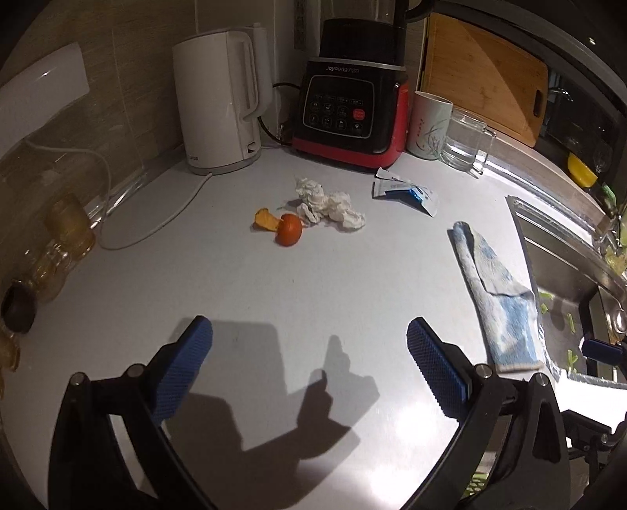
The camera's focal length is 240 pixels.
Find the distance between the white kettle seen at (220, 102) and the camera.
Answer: 30.1 centimetres
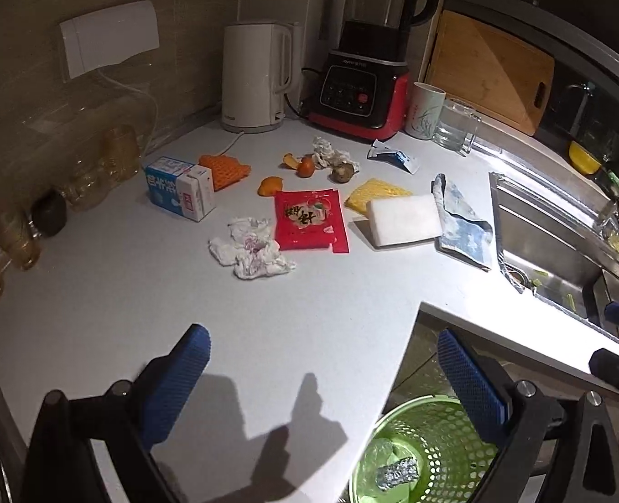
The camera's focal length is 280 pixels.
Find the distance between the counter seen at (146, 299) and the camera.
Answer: 27.3 centimetres
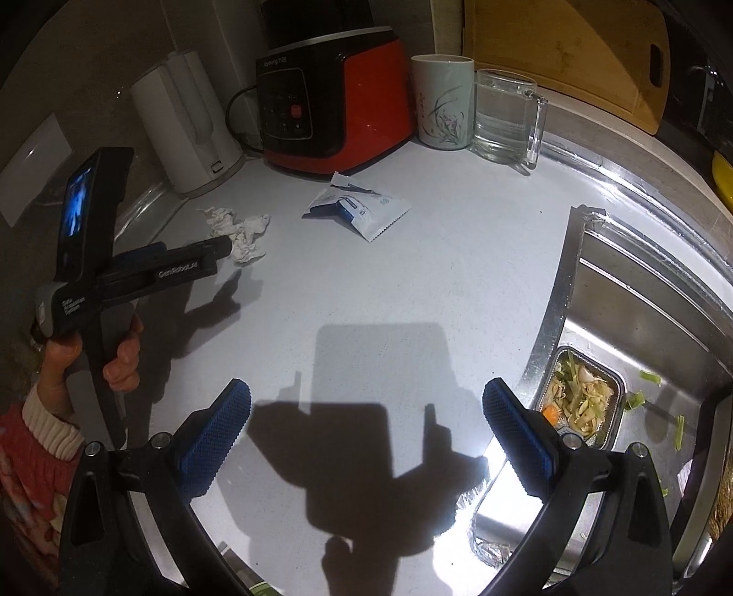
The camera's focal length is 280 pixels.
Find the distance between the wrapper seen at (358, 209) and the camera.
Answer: 26.9 centimetres
